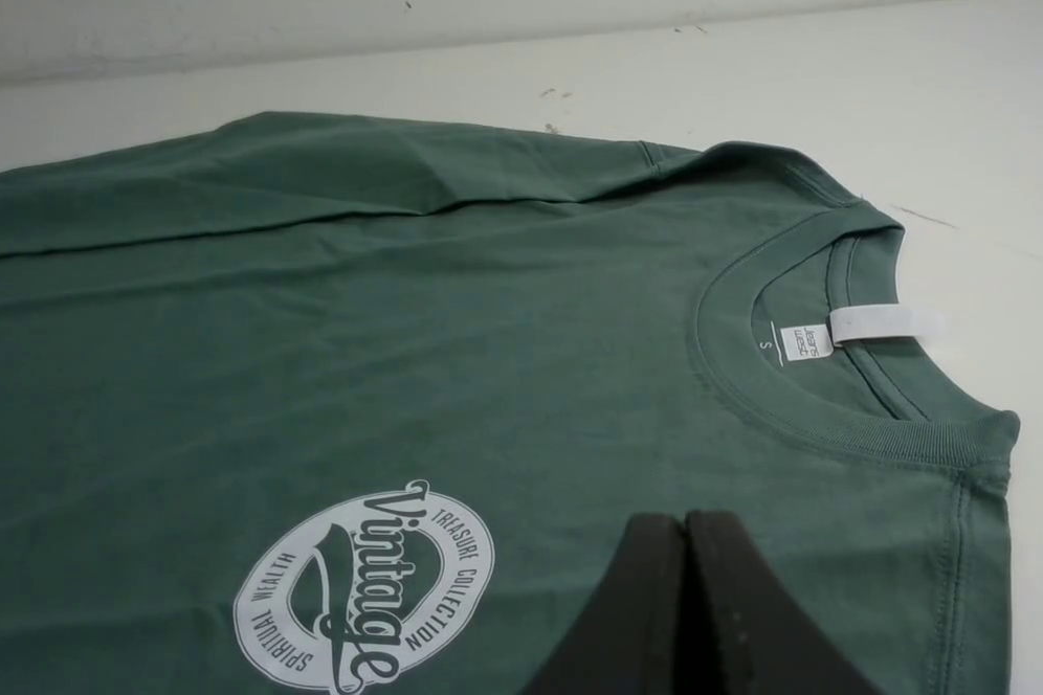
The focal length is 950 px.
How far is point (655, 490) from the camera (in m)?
0.333
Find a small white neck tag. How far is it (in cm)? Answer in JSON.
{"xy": [864, 321], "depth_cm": 40.3}
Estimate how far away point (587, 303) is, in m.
0.438
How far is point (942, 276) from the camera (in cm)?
43.1
